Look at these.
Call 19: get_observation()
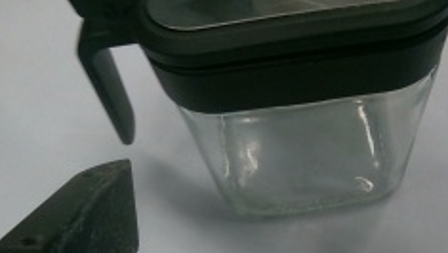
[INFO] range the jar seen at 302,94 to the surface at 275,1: 2 centimeters
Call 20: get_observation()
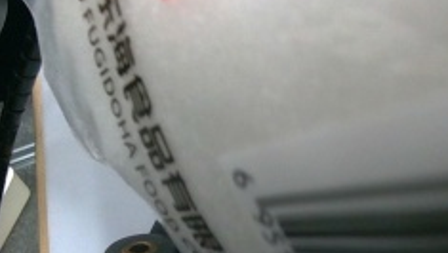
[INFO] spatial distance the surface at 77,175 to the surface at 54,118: 6 centimeters
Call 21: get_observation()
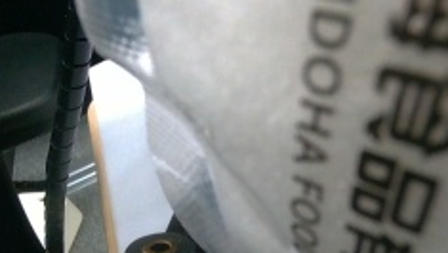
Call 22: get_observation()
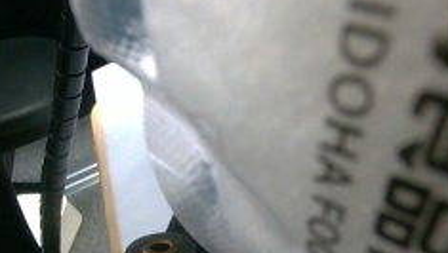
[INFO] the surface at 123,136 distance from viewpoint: 31 centimeters
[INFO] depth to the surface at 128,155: 30 centimeters
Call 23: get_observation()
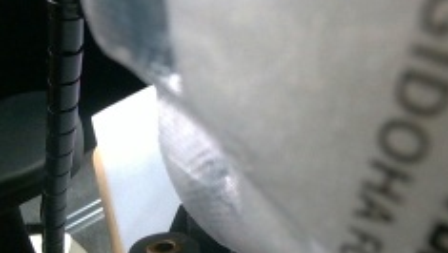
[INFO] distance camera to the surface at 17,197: 23 centimeters
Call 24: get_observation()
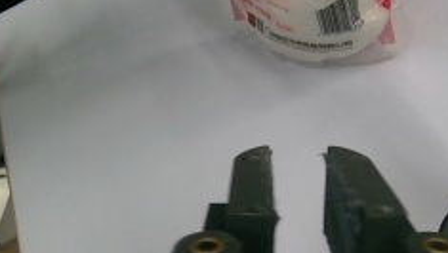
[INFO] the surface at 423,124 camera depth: 22 centimeters
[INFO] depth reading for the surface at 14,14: 43 centimeters
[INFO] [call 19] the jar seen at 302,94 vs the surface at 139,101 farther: the surface at 139,101
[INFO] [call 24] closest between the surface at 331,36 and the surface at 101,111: the surface at 331,36
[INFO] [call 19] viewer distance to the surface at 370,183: 14 centimeters
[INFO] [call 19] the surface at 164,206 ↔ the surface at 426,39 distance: 12 centimeters
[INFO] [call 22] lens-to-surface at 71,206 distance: 130 centimeters
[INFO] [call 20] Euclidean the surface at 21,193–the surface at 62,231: 110 centimeters
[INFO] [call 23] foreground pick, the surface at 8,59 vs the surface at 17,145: the surface at 17,145
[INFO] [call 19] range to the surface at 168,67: 9 centimeters
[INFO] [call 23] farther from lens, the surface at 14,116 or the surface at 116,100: the surface at 116,100
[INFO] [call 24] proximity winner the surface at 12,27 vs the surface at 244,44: the surface at 244,44
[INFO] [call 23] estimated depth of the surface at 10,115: 27 centimeters
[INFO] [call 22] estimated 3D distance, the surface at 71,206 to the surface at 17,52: 113 centimeters
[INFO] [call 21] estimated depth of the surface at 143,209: 26 centimeters
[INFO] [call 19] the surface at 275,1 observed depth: 9 centimeters
